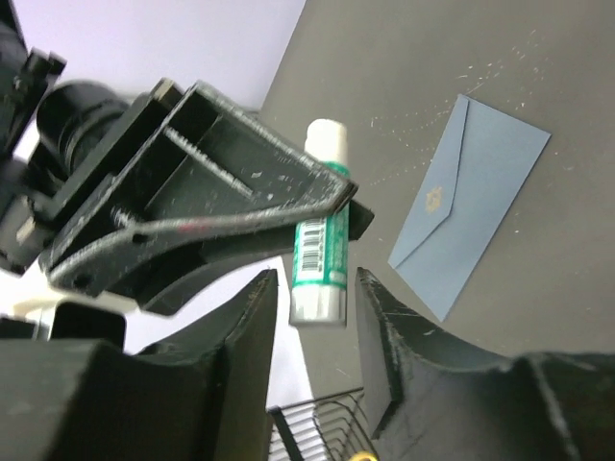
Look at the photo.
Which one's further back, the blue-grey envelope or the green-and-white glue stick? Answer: The blue-grey envelope.
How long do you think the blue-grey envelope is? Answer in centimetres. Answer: Approx. 21.7 centimetres.
